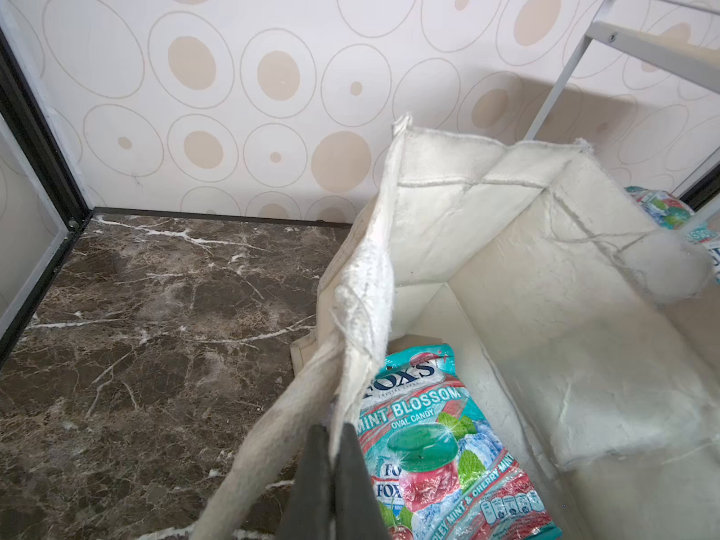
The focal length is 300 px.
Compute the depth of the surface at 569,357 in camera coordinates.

0.237 meters

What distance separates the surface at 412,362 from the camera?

0.294 meters

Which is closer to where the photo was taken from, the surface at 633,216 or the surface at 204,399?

The surface at 633,216

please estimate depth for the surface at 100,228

0.423 meters

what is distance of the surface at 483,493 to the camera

0.223 meters

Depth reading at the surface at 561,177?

0.223 meters

